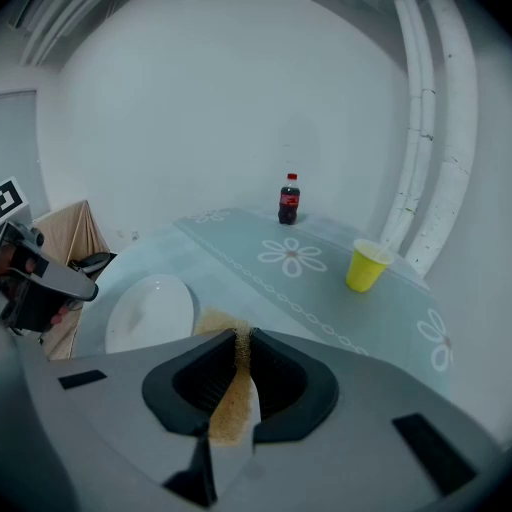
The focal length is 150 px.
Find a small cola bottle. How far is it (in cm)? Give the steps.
Position in the image: (290, 199)
Edge pixels: (286, 223), (293, 173)
Apparent size = sqrt((293 - 286)**2 + (223 - 173)**2) = 50 px
True size ~ 15.6 cm
Distance = focal length * true size / apparent size = 150 * 15.6 / 50 = 46.8 cm
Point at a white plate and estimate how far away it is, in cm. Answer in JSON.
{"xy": [147, 310], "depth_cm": 19.7}
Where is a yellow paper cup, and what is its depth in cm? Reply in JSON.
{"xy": [366, 265], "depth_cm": 20.1}
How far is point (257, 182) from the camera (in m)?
0.75
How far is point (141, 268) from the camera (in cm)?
28.8
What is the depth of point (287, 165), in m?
0.67
